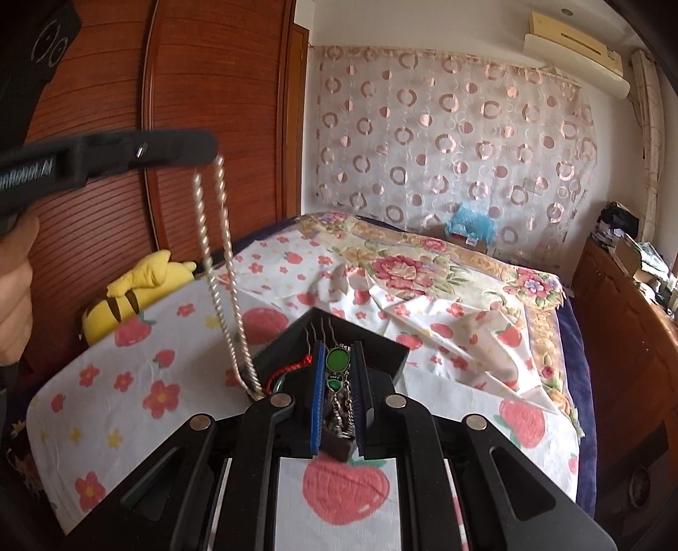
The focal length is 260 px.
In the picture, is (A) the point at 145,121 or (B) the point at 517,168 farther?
(B) the point at 517,168

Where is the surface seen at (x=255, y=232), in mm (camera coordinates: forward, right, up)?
(1204, -400, 256)

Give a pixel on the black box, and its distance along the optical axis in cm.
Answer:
(382, 352), 27.9 cm

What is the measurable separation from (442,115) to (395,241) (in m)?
1.124

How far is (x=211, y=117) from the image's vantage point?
77.5 cm

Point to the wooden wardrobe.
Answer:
(211, 85)

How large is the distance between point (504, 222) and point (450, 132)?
0.780 metres

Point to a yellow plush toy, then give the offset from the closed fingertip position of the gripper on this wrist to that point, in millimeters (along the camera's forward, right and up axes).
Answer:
[126,292], offset (391, -555, 18)

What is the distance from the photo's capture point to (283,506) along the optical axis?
166 millimetres

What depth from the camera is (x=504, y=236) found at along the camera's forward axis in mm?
1669

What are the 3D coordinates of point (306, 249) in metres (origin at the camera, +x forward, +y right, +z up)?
(1.116, -0.137, 0.153)

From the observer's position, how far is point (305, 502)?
172 millimetres

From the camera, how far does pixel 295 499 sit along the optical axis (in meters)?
0.173

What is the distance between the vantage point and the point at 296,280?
939 mm

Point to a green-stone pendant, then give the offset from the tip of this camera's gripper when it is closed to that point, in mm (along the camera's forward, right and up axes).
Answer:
(337, 360), offset (-16, -1, 3)

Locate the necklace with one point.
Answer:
(234, 292)

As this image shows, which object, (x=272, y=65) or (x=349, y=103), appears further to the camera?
(x=349, y=103)

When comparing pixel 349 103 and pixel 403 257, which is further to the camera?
pixel 349 103

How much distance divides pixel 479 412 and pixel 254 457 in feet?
0.964

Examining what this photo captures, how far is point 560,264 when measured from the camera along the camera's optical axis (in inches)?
58.12

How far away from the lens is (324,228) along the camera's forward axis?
1316 millimetres

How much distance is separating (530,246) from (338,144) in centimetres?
175.3
